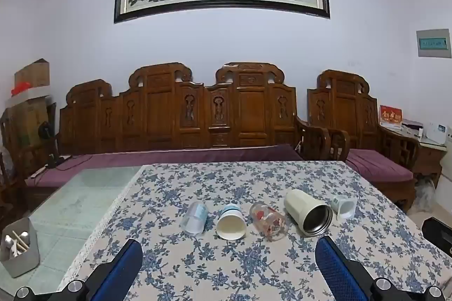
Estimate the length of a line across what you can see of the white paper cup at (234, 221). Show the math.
Physical size ≈ 6.5 cm
Edges: (218, 219), (246, 224)
Size in the image = √((246 − 218)² + (224 − 219)²) = 28 px
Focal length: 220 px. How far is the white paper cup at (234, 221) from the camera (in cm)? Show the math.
Depth = focal length × physical size / size in the image = 220 × 6.5 / 28 = 51.1 cm
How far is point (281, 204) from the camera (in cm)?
64.5
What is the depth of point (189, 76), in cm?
148.5
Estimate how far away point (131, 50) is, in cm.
139.4
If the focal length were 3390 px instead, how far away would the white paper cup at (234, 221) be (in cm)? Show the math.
Depth = focal length × physical size / size in the image = 3390 × 6.5 / 28 = 787.0 cm
